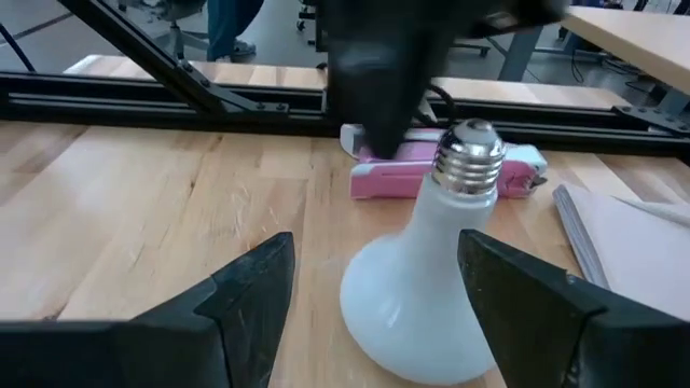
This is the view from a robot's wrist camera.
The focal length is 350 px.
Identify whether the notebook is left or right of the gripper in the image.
right
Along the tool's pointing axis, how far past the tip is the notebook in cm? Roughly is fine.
15 cm
